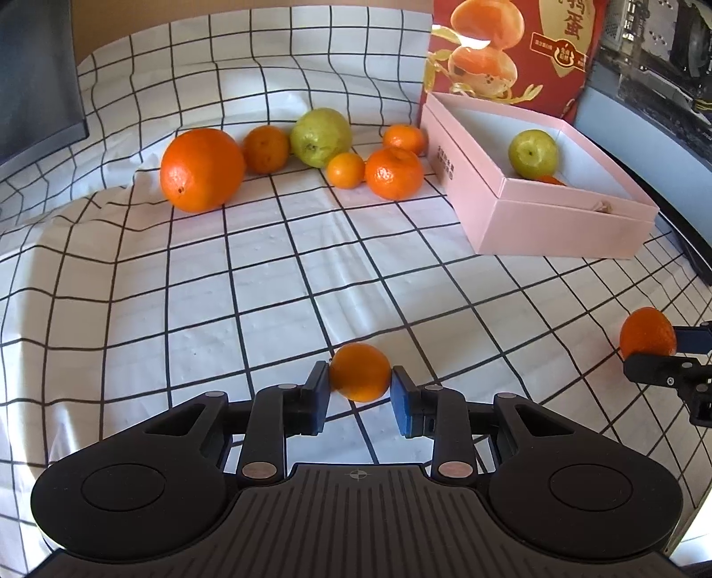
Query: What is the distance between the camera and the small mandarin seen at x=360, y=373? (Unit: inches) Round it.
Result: Approx. 6 inches.
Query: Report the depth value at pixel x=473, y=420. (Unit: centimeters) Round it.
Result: Approx. 9 centimeters.
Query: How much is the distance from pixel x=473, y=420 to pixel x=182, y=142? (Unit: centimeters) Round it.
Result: Approx. 26 centimeters.
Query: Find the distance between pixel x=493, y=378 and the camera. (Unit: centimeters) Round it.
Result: Approx. 18 centimeters.
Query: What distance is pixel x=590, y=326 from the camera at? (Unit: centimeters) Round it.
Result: Approx. 20 centimeters.
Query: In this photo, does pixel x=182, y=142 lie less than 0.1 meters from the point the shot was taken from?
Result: No.
